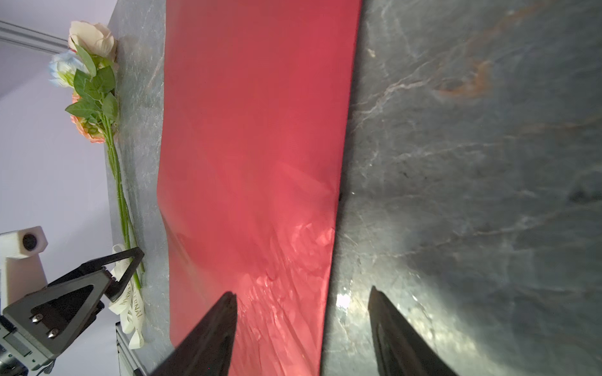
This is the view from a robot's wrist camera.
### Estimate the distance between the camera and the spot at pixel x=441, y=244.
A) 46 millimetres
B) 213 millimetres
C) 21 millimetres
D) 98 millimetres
D)

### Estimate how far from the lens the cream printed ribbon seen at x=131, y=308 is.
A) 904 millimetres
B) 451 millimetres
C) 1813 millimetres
B)

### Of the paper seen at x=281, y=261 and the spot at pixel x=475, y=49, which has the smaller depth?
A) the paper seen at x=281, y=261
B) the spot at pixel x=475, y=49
B)

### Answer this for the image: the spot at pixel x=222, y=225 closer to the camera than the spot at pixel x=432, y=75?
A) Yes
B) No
B)

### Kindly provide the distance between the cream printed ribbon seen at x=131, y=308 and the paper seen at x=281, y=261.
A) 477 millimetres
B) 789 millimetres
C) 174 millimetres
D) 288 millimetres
A)

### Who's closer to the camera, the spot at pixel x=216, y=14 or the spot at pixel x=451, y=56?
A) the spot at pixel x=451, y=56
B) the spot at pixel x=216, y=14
A)

